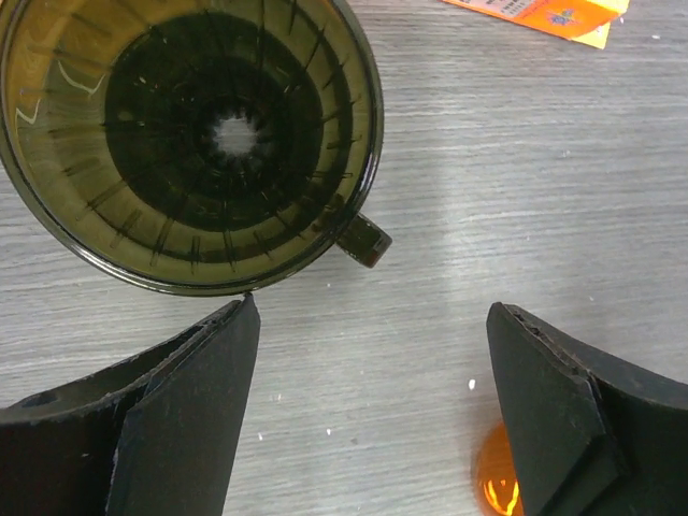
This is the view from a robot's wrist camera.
The spot at pixel (229, 227) — depth? Roughly is fine. approx. 0.17 meters
The dark dripper at (188, 139) — depth? Roughly is fine. approx. 0.19 meters
The table at (629, 194) — depth? Roughly is fine. approx. 0.24 meters
The spot at pixel (300, 289) — depth? Roughly is fine. approx. 0.23 meters
